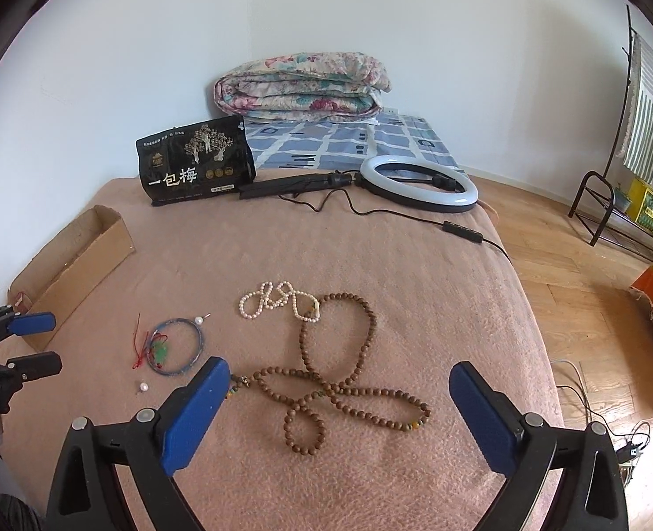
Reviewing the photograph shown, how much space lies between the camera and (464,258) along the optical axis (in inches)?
13.77

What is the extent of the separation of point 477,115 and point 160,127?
1.609 metres

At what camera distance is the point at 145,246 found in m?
0.379

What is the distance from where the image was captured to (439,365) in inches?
9.07

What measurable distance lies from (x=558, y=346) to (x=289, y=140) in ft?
3.577

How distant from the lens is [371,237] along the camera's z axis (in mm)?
384

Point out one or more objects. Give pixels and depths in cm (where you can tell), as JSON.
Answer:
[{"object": "long brown bead necklace", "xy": [334, 371]}, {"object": "clothes rack", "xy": [610, 204]}, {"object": "folded floral quilt", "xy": [300, 85], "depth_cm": 94.7}]

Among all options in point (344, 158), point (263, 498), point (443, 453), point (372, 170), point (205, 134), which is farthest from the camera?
point (344, 158)

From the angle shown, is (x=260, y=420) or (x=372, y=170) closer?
(x=260, y=420)

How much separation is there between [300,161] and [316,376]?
0.569 metres

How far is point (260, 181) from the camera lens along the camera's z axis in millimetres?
471

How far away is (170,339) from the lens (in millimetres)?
251

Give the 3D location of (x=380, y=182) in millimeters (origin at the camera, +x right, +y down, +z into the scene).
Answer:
(97, -153, 472)

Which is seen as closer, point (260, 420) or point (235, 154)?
point (260, 420)

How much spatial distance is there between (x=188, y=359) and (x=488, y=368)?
303mm

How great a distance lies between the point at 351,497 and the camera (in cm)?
14.5

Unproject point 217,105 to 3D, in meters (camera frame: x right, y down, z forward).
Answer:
(-0.492, -0.725, 0.994)

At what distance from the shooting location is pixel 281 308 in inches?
11.25
